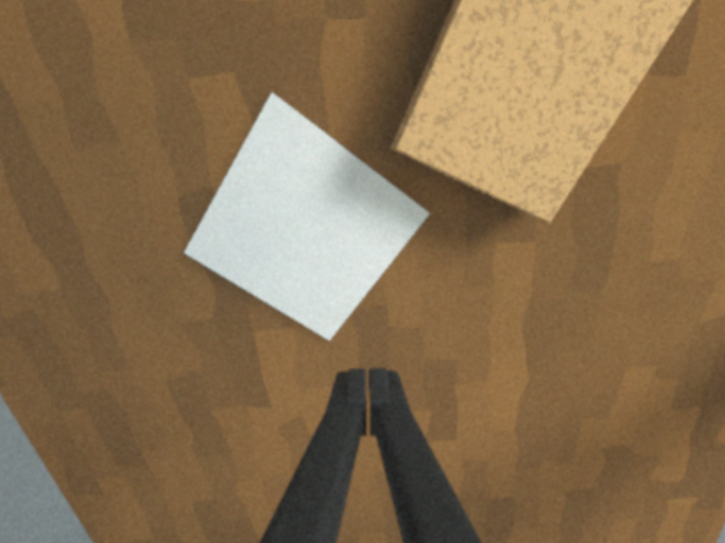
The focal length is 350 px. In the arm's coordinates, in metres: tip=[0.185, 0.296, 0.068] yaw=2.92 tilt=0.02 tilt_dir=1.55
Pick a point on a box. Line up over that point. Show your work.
Box: pixel (542, 64)
Going straight down, the gripper lands at: (365, 280)
Gap right in the picture ≈ 0.077 m
Gap up in the picture ≈ 0.109 m
Picture right, in the arm's axes = (cos(yaw), sin(yaw)) = (cos(2.92), sin(2.92)) = (-0.976, 0.220)
Picture up, in the arm's axes = (-sin(yaw), cos(yaw)) = (-0.220, -0.976)
Move = gap right · picture right + gap up · picture up = 0.077 · (-0.976, 0.220) + 0.109 · (-0.220, -0.976) = (-0.099, -0.089) m
Target = tip + move = (0.185, 0.296) + (-0.099, -0.089) = (0.086, 0.207) m
Distance to move = √((-0.099)² + (-0.089)²) = 0.133 m
Lined up already (within 0.02 m)? 0.133 ≥ 0.02, so no
